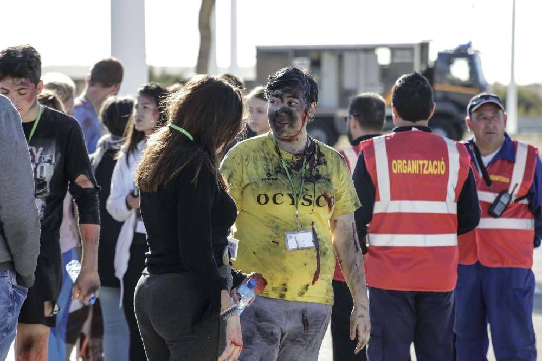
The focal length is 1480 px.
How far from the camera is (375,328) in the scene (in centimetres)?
836

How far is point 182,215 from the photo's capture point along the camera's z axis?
17.2 feet

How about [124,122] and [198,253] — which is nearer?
[198,253]

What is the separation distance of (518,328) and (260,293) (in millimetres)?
3441

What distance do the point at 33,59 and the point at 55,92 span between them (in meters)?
2.88

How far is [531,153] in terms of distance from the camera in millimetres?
9512

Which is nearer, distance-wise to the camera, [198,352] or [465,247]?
[198,352]

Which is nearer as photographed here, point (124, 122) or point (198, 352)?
point (198, 352)

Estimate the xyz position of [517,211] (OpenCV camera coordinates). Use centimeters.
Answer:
(157, 20, 943)

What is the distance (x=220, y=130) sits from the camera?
5.59 meters

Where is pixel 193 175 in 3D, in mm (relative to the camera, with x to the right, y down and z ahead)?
(-276, -19, 5291)

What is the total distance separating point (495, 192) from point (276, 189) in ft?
10.9

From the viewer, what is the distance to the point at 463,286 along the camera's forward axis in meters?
9.62

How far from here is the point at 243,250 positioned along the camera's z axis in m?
6.49

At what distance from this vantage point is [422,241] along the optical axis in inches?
323

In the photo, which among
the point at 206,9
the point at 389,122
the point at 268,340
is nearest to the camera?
the point at 268,340

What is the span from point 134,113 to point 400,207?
6.11 feet

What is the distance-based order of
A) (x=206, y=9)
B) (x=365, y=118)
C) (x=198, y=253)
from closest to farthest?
(x=198, y=253) → (x=365, y=118) → (x=206, y=9)

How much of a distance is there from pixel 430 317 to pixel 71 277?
203 centimetres

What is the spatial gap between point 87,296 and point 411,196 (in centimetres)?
194

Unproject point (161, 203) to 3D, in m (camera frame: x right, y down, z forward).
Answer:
(-0.40, 0.08, 5.40)

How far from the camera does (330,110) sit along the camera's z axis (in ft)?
148

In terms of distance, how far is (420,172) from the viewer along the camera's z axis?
8.19 metres
